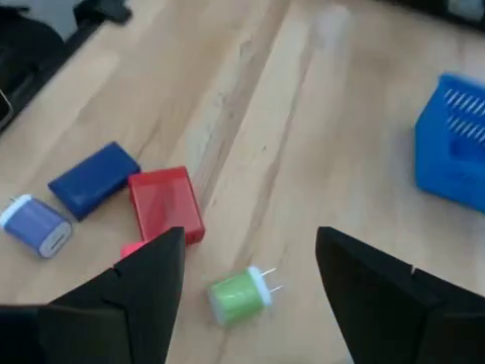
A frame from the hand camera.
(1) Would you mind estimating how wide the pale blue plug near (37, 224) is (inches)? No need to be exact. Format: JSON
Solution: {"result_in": 1}
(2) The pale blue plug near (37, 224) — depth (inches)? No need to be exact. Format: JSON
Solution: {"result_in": 8}
